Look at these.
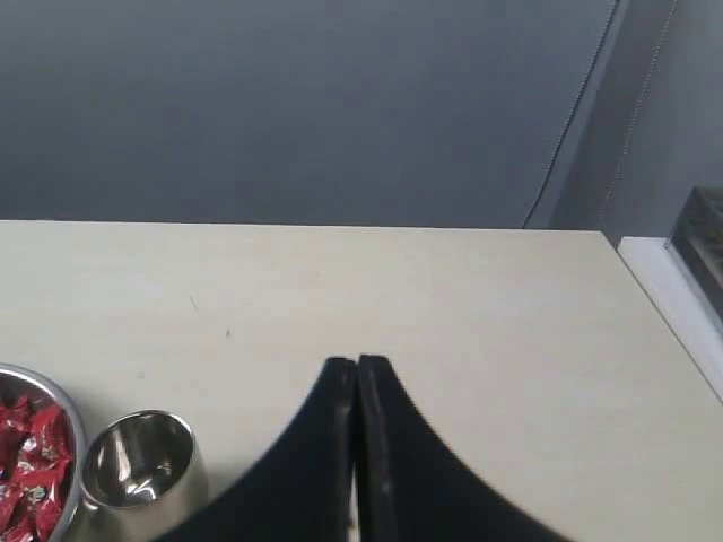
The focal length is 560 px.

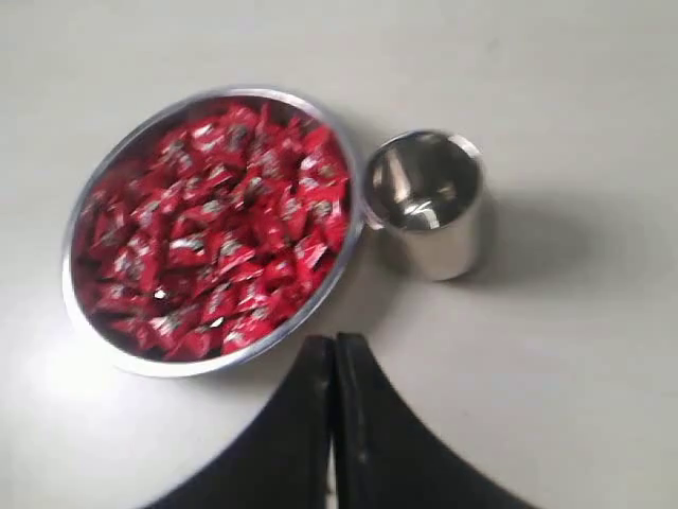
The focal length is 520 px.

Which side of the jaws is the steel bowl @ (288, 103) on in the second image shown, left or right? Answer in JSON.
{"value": "left"}

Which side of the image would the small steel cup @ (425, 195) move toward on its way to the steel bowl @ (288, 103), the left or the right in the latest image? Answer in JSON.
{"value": "left"}

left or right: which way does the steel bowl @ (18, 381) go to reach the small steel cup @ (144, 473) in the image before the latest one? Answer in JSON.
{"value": "right"}

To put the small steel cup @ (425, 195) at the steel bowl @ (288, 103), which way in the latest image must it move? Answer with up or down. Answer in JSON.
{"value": "up"}

